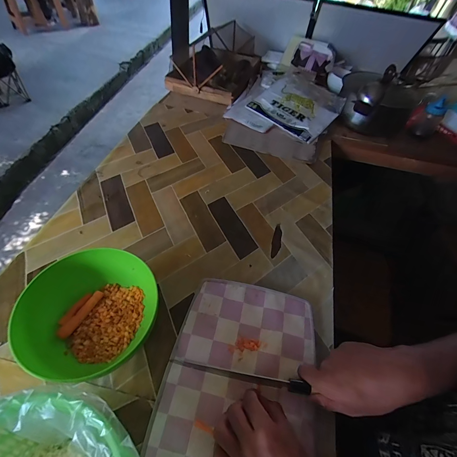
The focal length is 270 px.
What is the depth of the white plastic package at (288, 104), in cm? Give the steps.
Edge pixels: (265, 89), (327, 127)
True span ~ 23.7 cm
Span in pixels = sqrt((327 - 265)**2 + (127 - 89)**2) = 73 px
Depth = focal length * true span / span in pixels = 270 * 23.7 / 73 = 87.7 cm
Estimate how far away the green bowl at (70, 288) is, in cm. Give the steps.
Edge pixels: (10, 314), (156, 314)
True span ~ 22.1 cm
Span in pixels = 156 - 10 = 146 px
Depth = focal length * true span / span in pixels = 270 * 22.1 / 146 = 40.9 cm
